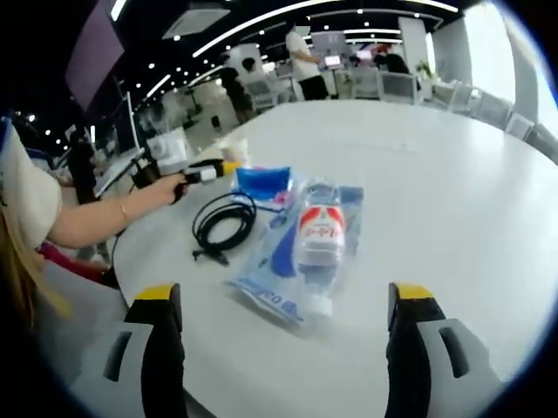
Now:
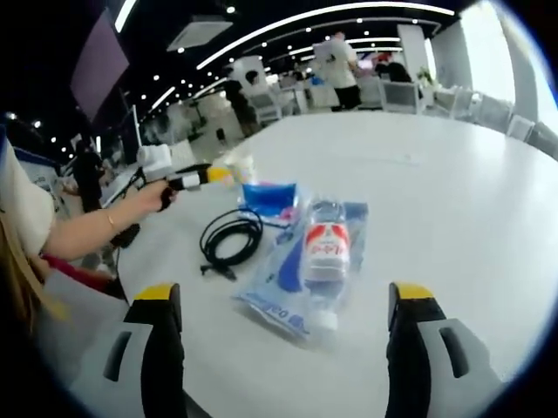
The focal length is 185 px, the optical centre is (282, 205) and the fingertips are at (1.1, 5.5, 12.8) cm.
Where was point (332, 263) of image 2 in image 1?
[327, 246]
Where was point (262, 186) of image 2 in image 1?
[256, 170]
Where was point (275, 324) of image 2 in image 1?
[268, 310]
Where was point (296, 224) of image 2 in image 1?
[290, 208]
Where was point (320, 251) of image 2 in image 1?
[314, 233]
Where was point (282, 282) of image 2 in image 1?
[275, 267]
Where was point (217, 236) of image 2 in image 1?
[210, 220]
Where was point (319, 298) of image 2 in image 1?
[313, 283]
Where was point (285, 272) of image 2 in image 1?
[278, 256]
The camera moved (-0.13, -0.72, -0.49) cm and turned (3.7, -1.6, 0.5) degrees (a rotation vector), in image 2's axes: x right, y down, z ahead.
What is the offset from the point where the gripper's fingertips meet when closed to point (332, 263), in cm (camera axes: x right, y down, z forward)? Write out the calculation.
In image 1: (327, 246)
Lens distortion: small
With the camera's turn undone = (327, 246) rotated by (-3.7, 1.6, -0.5) degrees = (334, 259)
Parallax in y = 259 − 263 = -4 px, too small to triangulate
Estimated depth ≈ 16.6 cm
Right of the camera ≈ 4.8 cm
Down from the camera ≈ 5.6 cm
From the fingertips = (right, down, depth) − fingertips = (4.8, 5.6, 16.6) − (1.1, 5.5, 12.8) = (3.7, 0.1, 3.8) cm
Is that point where the fingertips would close? no
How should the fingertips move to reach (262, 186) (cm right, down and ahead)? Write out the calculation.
In image 1: (256, 170)
Lens distortion: small
With the camera's turn undone = (256, 170) rotated by (-3.7, 1.6, -0.5) degrees = (261, 183)
Parallax in y = 183 − 186 = -3 px, too small to triangulate
Estimated depth ≈ 35.6 cm
Right of the camera = (x − centre x) × depth ÷ focal length = (262 − 282) × 35.6 ÷ 185 = -3.8 cm
Down from the camera = (y − centre y) × depth ÷ focal length = (186 − 205) × 35.6 ÷ 185 = -3.7 cm
From the fingertips = (right, down, depth) − fingertips = (-3.8, -3.7, 35.6) − (1.1, 5.5, 12.8) = (-4.9, -9.2, 22.8) cm
Is that point where the fingertips would close? no
